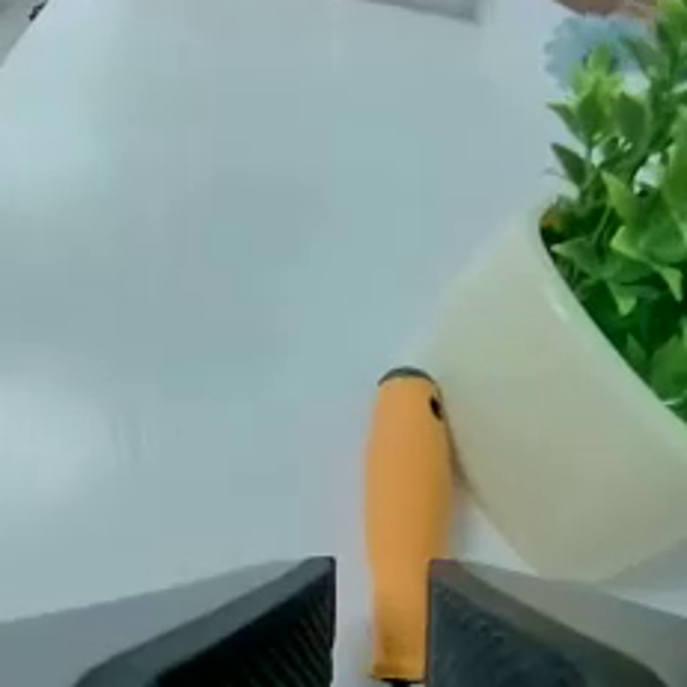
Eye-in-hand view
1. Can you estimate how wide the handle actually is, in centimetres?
2.5 centimeters
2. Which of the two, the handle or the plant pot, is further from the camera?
The handle
